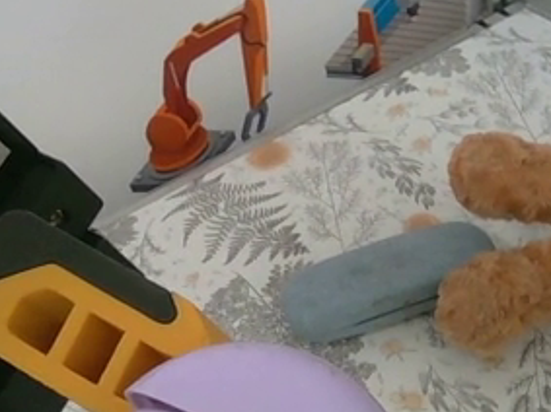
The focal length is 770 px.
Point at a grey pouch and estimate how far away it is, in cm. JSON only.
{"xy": [388, 276], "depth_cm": 55.1}
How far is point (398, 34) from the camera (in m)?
0.858
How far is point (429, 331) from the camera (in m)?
0.556
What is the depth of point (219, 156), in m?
0.834
